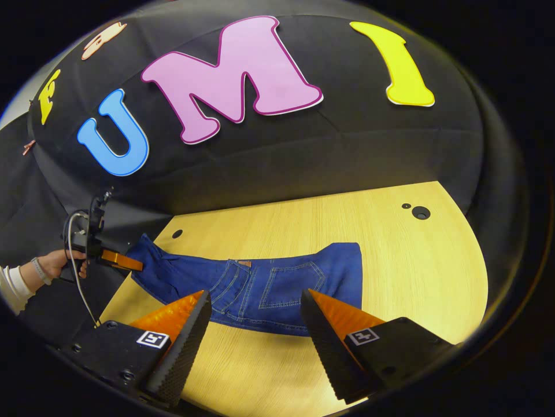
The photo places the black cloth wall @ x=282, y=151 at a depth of 18.1 inches.
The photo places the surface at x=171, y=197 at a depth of 25.2 inches.
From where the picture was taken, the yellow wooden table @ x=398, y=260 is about 12.7 inches away.
